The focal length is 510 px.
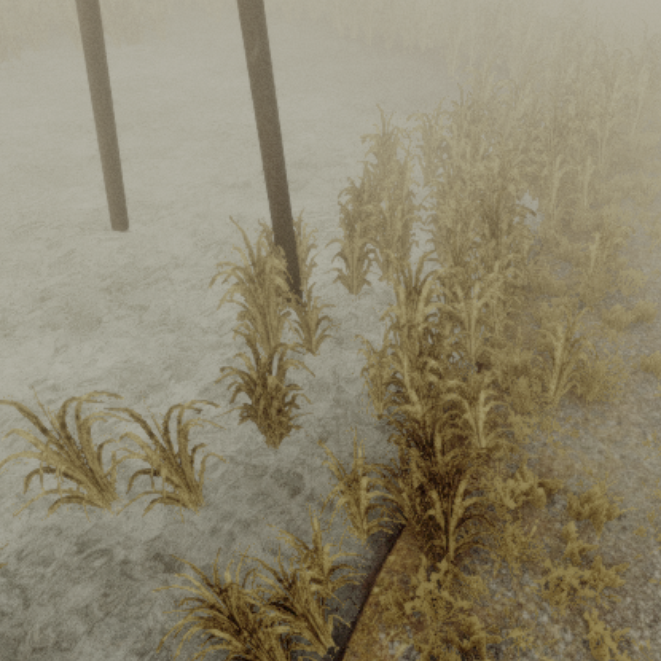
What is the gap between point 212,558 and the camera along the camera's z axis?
17.1ft

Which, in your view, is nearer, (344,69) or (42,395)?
(42,395)

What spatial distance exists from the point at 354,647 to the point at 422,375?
2697 millimetres

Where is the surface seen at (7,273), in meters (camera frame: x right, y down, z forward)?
(-5.17, -0.88, 9.19)

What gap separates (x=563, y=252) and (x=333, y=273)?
154 inches

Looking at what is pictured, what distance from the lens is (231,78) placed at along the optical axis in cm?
1591

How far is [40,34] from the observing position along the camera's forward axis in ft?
56.7

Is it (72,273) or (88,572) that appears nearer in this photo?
(88,572)

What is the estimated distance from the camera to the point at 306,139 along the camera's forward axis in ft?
42.0

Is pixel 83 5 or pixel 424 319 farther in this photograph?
pixel 83 5

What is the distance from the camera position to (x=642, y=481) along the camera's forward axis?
511 cm

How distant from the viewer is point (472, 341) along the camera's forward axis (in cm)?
665

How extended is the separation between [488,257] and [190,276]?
4.86 meters

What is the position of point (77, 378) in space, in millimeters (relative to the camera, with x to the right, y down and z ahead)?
(-3311, 672, 7286)

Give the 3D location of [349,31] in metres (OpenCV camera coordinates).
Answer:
(0.87, -10.90, 19.63)

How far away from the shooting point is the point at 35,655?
4.71 m

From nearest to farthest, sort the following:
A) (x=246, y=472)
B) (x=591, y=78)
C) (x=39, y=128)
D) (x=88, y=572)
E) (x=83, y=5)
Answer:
(x=88, y=572)
(x=246, y=472)
(x=83, y=5)
(x=591, y=78)
(x=39, y=128)

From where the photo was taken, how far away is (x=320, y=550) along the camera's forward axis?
14.1ft

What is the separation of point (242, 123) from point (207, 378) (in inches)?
341

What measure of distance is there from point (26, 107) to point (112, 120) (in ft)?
26.5

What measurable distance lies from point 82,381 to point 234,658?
4.62 meters

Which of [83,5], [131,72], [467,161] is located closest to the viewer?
[83,5]

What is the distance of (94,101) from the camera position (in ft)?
25.9
